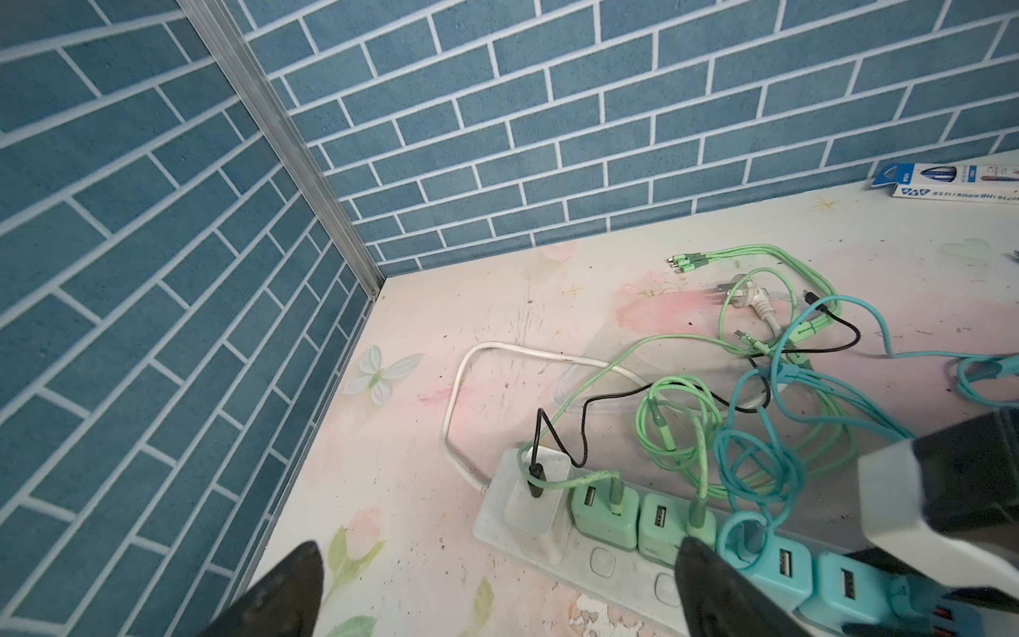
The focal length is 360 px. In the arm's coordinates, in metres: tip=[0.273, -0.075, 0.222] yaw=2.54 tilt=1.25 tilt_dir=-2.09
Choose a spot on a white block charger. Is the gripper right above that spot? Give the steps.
White block charger: at (540, 517)
Spot straight below the gripper: below the picture
Error right in the picture ~ 0.000 m
Error up in the picture ~ 0.055 m
Picture right, in the arm's axes = (cos(yaw), sin(yaw)) = (cos(2.54), sin(2.54)) = (-0.824, 0.566)
Picture up, in the arm's axes = (-sin(yaw), cos(yaw)) = (-0.566, -0.824)
Move = error right * picture right + error up * picture up = 0.000 * (-0.824, 0.566) + 0.055 * (-0.566, -0.824) = (-0.031, -0.045) m
Target = tip + move = (0.273, -0.075) + (-0.031, -0.045) = (0.242, -0.120) m
Distance to move = sqrt((-0.031)**2 + (-0.045)**2) = 0.055 m
Lined up (within 0.02 m)? 0.055 >= 0.02, so no
